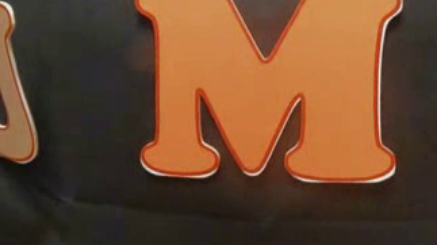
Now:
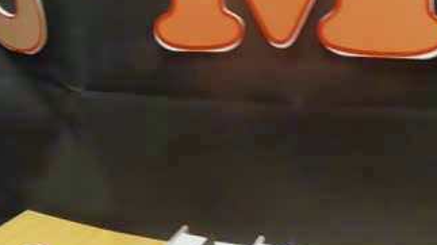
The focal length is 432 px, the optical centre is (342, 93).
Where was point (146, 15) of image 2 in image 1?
[132, 142]
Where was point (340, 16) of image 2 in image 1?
[302, 150]
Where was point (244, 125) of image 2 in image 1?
[221, 236]
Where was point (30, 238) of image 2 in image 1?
out of view
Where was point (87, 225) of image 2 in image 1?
out of view
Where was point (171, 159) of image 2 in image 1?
out of view
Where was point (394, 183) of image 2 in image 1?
out of view
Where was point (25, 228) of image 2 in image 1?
out of view
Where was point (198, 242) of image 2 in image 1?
out of view
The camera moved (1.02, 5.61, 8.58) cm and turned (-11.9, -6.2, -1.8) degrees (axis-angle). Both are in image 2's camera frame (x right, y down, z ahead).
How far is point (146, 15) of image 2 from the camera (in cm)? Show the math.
In image 1: (132, 142)
Lens distortion: too large to triangulate
Depth ≈ 47.4 cm
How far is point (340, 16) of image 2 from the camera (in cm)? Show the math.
In image 1: (302, 150)
Lens distortion: too large to triangulate
Depth ≈ 45.2 cm
